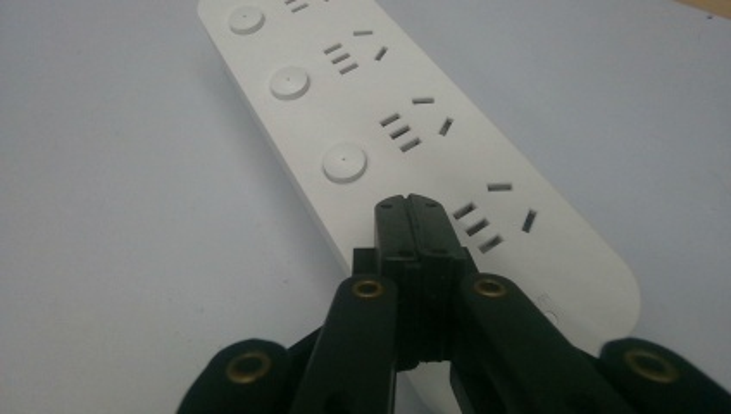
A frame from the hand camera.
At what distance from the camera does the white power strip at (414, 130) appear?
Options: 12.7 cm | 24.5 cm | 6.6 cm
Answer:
12.7 cm
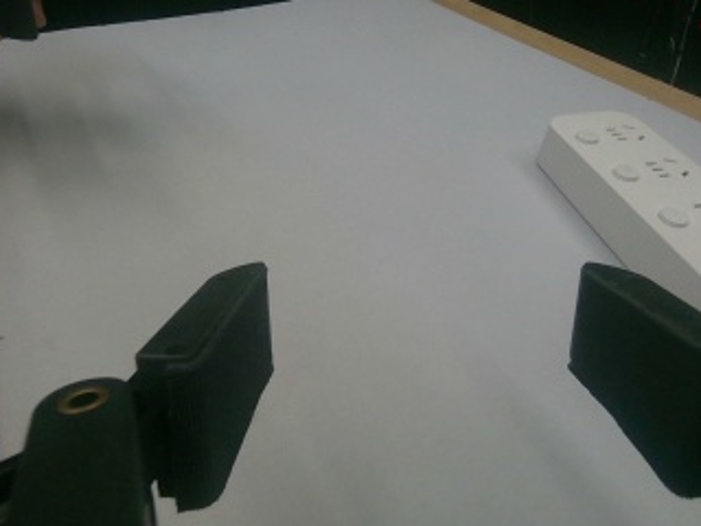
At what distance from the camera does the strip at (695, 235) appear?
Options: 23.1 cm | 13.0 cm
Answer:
23.1 cm
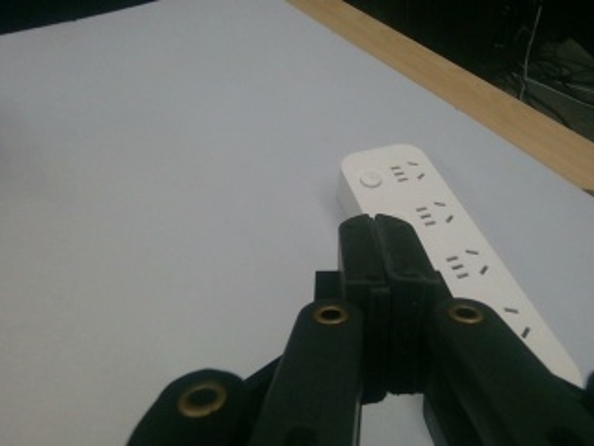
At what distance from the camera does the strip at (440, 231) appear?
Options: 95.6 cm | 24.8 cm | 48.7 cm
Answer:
24.8 cm
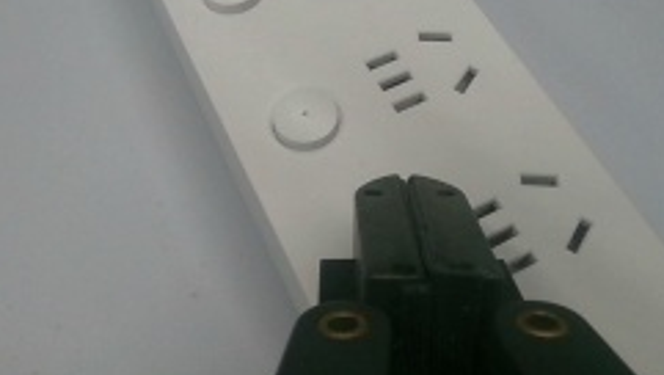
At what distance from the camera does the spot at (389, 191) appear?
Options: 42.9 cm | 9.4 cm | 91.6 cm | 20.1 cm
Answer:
9.4 cm
